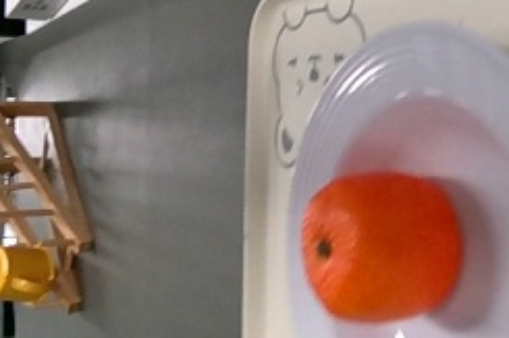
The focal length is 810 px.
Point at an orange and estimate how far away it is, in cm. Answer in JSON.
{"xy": [383, 245], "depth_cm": 33.3}
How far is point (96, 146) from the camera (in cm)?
93.0
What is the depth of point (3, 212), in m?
1.050
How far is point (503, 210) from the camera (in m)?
0.339
